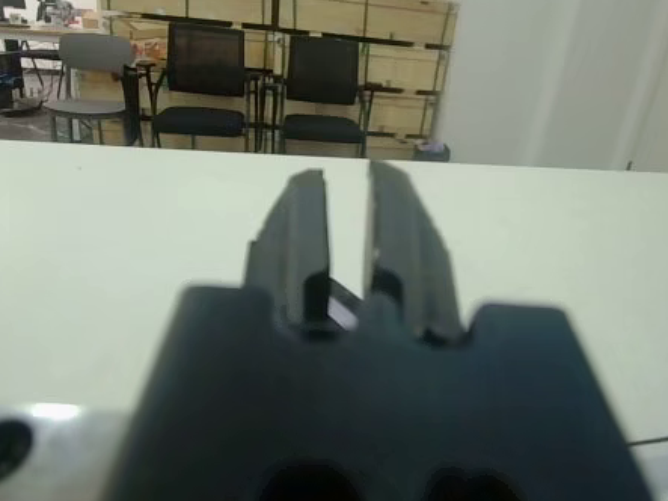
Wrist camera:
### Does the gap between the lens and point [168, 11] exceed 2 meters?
Yes

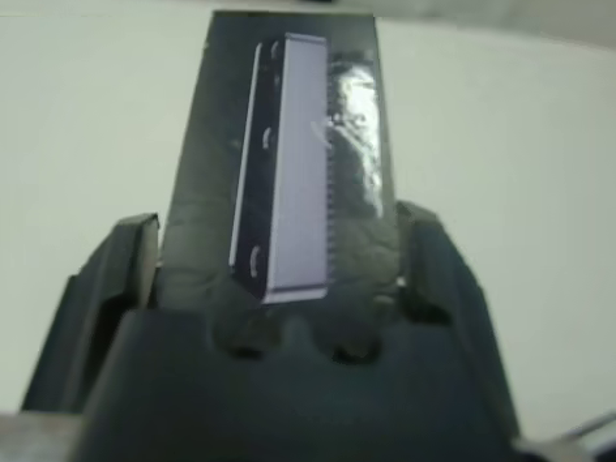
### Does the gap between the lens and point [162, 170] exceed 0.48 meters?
No

